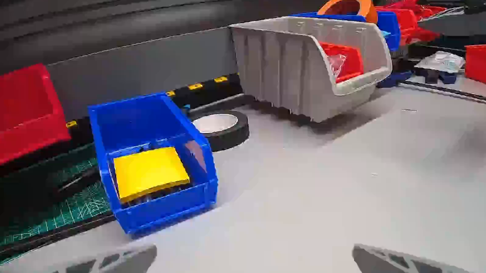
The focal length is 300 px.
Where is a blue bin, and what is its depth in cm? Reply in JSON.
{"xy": [127, 126], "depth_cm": 40.4}
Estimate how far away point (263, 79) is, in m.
0.494
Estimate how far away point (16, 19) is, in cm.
33.0
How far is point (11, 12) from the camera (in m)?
0.323
